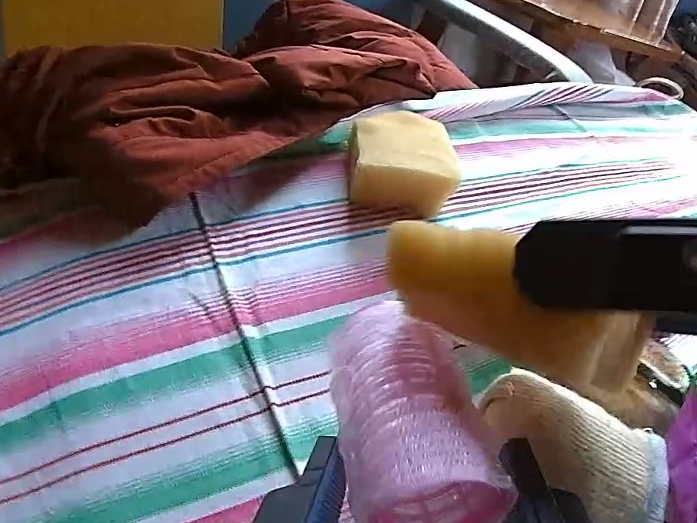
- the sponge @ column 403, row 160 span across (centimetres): 6
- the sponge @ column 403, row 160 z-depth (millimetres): 242
